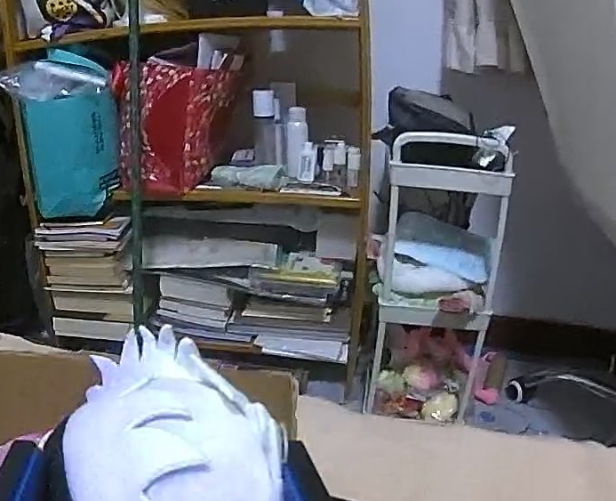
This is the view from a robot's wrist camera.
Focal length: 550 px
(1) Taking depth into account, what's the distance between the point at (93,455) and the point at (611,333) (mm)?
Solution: It comes to 1490 millimeters.
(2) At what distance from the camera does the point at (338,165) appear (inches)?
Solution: The point at (338,165) sits about 42 inches away.
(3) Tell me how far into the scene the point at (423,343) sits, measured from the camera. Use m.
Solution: Maybe 1.14 meters.
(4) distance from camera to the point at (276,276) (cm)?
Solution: Its depth is about 108 centimeters.
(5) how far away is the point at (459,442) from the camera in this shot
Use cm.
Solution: I'd estimate 43 centimeters.
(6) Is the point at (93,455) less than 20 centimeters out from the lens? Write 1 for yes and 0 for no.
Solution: 1
